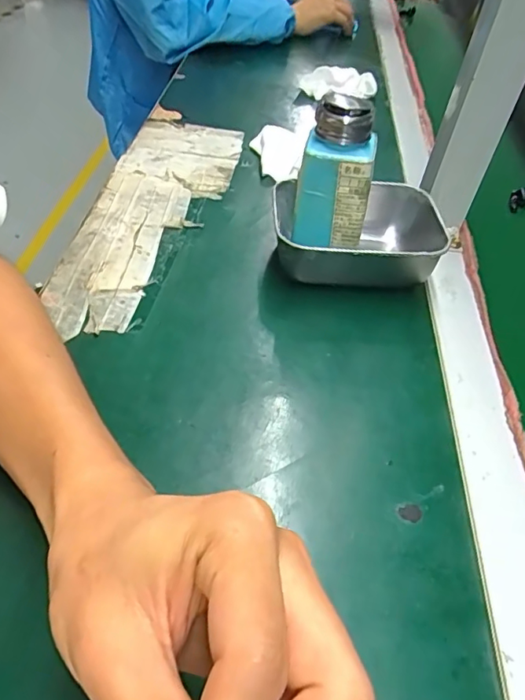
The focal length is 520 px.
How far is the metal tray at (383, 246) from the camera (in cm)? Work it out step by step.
Endpoints: (275, 233), (447, 233)
Actual span ~ 14.1 cm
Apparent span = 447 - 275 = 172 px
Distance from the camera = focal length * actual span / apparent span = 520 * 14.1 / 172 = 42.6 cm
